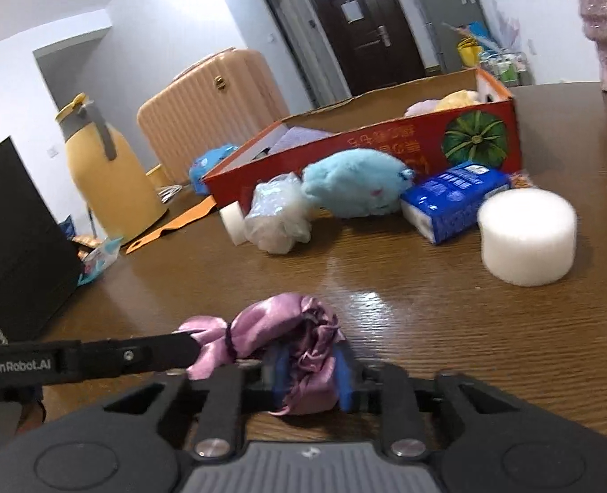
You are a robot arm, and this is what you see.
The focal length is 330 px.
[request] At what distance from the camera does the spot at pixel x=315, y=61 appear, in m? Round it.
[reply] Around 3.69 meters.
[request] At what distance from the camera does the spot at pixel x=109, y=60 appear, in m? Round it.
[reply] Around 2.81 meters.
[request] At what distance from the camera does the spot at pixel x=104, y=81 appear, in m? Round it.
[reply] Around 2.99 meters.
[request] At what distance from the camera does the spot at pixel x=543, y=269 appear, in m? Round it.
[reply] Around 0.14 meters.
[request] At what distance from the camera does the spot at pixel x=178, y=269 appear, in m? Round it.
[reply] Around 0.37 meters.
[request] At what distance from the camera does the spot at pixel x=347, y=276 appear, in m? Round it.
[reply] Around 0.23 meters.
